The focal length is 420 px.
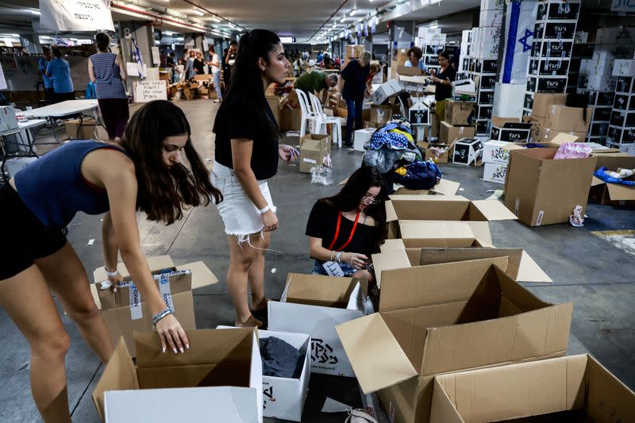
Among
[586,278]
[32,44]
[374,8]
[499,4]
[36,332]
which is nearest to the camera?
[36,332]

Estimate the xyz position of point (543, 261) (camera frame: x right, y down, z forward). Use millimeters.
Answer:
(1614, 357, 2979)

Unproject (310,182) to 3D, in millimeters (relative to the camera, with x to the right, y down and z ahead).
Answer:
(-79, -334, 4875)

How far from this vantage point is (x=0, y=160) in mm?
5551

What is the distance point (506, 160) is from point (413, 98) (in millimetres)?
2622

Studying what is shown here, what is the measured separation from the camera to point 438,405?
1172 mm

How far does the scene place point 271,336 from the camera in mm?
1732

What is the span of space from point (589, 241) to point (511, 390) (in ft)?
8.59

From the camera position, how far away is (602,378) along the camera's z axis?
120 centimetres

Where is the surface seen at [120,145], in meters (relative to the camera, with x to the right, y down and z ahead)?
(-0.59, -0.20, 1.25)

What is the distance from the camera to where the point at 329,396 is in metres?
1.77

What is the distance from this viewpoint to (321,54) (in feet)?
76.7

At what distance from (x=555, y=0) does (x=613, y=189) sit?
2.92 m

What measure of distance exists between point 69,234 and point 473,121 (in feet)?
18.4

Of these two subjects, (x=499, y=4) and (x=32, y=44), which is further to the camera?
(x=32, y=44)

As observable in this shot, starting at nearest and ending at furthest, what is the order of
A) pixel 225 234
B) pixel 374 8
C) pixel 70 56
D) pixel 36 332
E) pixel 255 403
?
pixel 255 403 → pixel 36 332 → pixel 225 234 → pixel 70 56 → pixel 374 8

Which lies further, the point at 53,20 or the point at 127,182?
the point at 53,20

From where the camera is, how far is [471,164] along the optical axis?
5.59 m

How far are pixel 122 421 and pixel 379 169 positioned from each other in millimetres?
3092

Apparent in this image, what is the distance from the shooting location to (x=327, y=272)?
7.39ft

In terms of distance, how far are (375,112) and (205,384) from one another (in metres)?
6.30

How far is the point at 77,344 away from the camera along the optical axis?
2115 millimetres

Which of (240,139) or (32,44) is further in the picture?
(32,44)
